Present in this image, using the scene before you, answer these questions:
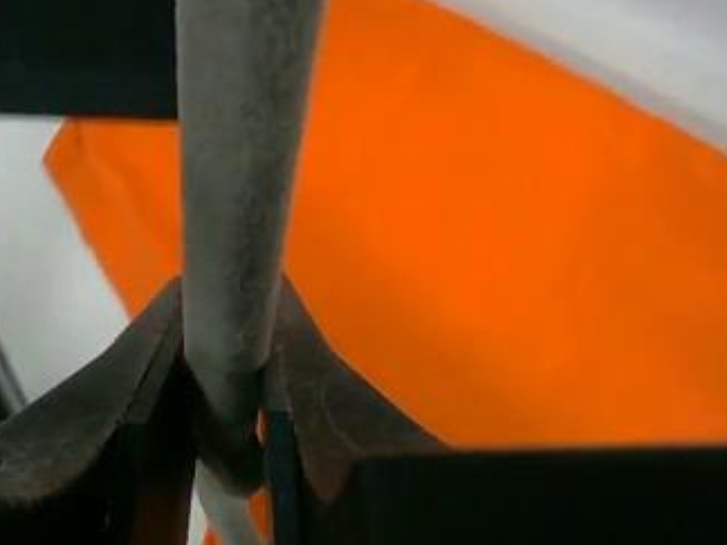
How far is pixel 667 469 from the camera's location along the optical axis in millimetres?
35

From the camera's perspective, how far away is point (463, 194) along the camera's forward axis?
0.399m

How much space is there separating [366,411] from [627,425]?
0.255 metres

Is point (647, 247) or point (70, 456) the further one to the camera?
point (647, 247)

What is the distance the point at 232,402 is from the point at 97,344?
1.608 feet

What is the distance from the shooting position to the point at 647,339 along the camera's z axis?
1.074 ft

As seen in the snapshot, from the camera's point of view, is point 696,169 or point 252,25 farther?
point 696,169

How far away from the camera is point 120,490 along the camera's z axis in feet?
0.241

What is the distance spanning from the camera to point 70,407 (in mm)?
89

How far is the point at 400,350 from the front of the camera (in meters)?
0.401

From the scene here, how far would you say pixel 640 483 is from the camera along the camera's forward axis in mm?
35

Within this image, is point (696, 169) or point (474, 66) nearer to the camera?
point (696, 169)

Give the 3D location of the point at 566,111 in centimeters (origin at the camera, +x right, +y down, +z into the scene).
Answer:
(8.4, -6.7, 37.4)

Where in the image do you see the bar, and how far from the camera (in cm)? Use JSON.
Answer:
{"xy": [254, 16], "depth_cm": 6.0}

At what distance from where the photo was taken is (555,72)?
1.253 ft

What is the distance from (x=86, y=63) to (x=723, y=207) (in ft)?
0.867

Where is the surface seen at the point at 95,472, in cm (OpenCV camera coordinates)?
(-2.2, 1.6, 7.1)

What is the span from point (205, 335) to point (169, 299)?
0.030m
